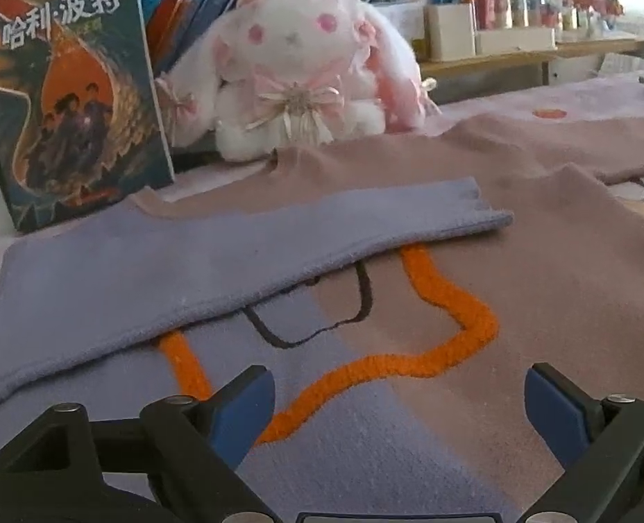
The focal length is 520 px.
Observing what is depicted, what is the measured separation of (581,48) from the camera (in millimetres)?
621

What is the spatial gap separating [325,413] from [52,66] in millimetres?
396

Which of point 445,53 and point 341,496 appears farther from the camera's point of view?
point 445,53

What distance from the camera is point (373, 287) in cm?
24.1

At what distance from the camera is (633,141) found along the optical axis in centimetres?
38.0

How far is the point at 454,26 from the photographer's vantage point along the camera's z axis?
572mm

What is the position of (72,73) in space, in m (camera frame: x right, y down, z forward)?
(-0.224, -0.159, 0.397)

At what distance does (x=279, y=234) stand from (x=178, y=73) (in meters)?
0.255

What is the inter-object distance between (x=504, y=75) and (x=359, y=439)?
0.594 m

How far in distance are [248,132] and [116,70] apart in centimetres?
13.2

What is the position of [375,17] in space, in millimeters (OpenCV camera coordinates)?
(44, -222, 436)

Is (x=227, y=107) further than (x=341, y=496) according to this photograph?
Yes

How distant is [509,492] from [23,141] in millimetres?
459

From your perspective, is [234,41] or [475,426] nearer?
[475,426]

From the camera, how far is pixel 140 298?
255 mm

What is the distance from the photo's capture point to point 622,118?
1.446 feet

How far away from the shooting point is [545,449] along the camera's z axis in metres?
0.150

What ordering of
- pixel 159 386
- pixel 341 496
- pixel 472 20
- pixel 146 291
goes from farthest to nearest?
pixel 472 20, pixel 146 291, pixel 159 386, pixel 341 496

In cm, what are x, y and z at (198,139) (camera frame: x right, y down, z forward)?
(-11.6, -11.1, 46.5)

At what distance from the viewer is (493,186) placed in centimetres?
31.6

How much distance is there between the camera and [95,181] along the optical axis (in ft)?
1.388

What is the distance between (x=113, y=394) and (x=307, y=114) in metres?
0.307

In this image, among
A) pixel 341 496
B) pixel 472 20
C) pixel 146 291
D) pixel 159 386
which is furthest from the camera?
pixel 472 20
